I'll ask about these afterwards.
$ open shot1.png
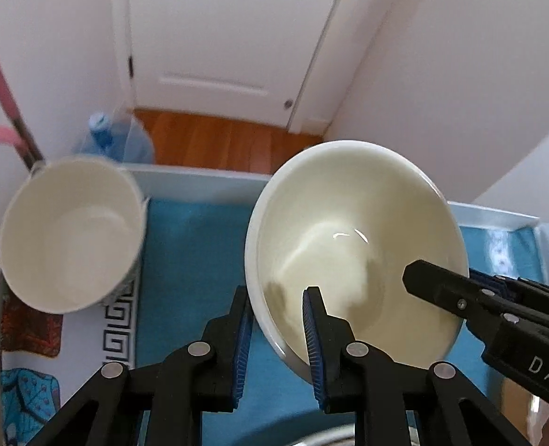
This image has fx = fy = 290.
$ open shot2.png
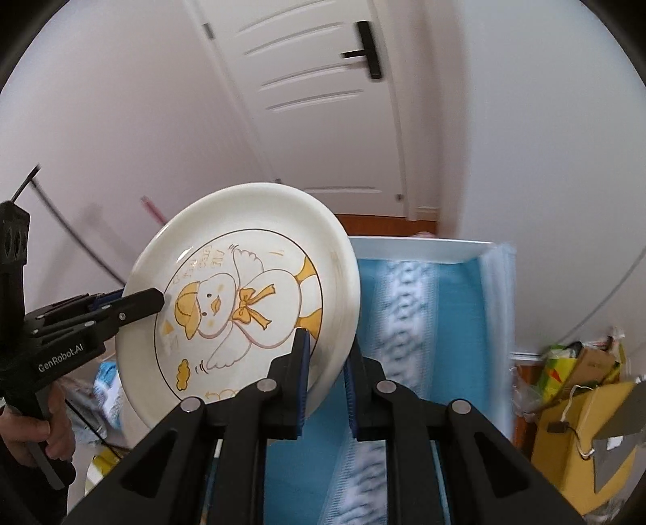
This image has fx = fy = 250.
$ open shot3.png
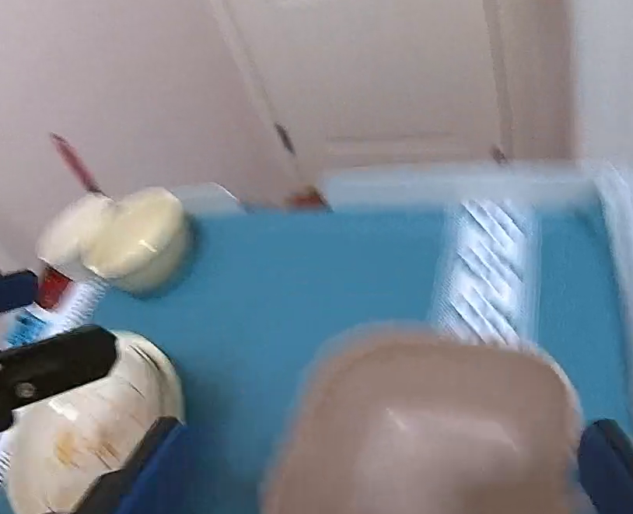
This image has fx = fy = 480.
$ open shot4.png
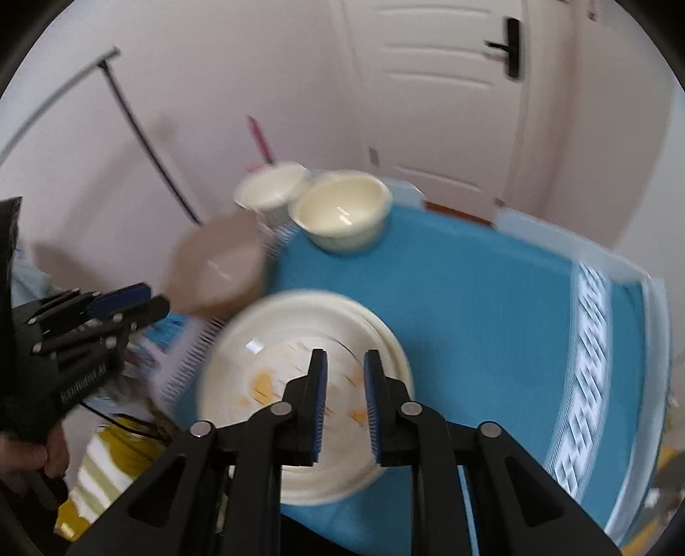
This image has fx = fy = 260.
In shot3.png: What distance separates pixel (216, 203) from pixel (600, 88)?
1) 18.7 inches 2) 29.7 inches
1
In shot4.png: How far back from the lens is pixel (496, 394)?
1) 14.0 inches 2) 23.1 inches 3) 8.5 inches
3
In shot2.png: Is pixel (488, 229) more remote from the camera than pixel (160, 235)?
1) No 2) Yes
2
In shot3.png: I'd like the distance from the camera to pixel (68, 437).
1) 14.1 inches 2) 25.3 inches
1
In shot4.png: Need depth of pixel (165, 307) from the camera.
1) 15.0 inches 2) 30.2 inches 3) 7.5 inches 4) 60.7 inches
3
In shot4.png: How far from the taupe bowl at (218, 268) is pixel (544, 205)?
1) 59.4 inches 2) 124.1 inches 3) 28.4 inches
1
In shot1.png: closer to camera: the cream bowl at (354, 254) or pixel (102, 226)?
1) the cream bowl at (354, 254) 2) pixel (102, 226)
1
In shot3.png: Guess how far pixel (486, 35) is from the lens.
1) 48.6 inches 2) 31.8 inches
1
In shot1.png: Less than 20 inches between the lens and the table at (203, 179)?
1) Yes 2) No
1
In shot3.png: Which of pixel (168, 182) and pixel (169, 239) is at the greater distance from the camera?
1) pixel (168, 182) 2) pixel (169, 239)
1
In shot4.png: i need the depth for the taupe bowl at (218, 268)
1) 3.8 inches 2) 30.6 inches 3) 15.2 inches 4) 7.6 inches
3
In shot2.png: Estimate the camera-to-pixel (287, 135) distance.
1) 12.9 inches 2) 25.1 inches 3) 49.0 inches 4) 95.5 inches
3
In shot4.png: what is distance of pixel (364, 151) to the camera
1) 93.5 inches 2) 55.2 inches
2
